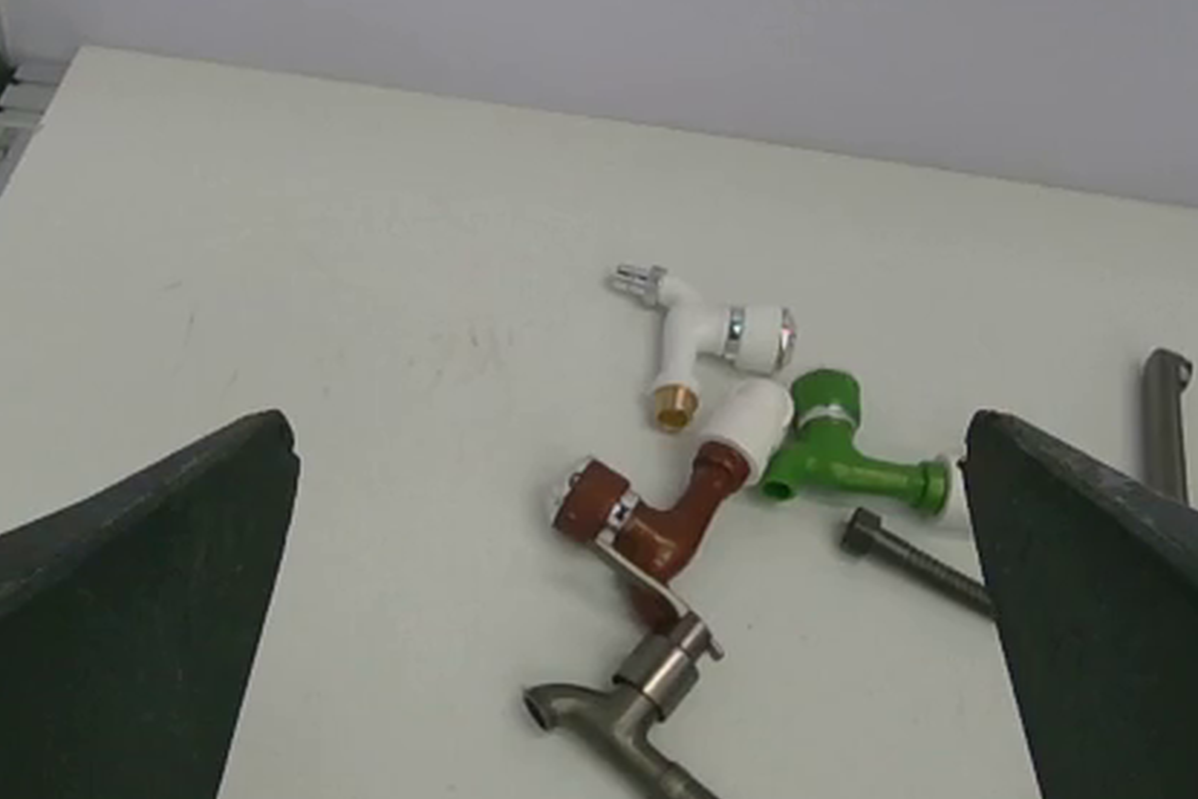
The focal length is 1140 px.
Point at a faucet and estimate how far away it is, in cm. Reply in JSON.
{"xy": [616, 719], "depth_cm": 45.7}
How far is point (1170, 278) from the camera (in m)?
0.802
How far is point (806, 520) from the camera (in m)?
0.577
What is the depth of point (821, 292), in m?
0.708
